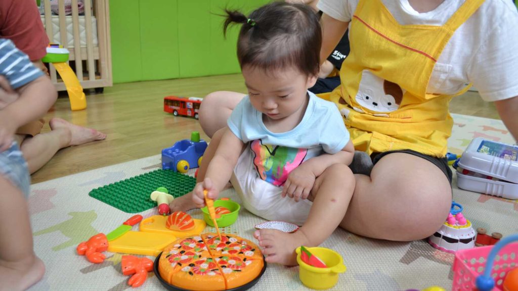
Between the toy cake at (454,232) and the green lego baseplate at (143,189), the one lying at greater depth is the green lego baseplate.
